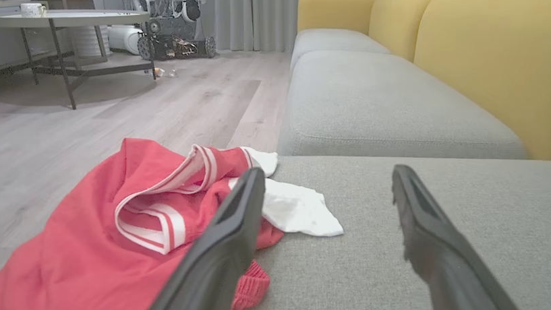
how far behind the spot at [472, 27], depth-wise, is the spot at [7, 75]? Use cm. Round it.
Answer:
Approx. 150 cm.
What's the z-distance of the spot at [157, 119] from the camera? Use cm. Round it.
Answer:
Approx. 175 cm.
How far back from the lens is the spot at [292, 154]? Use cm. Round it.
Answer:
Approx. 72 cm.
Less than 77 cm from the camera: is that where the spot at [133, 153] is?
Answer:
Yes.
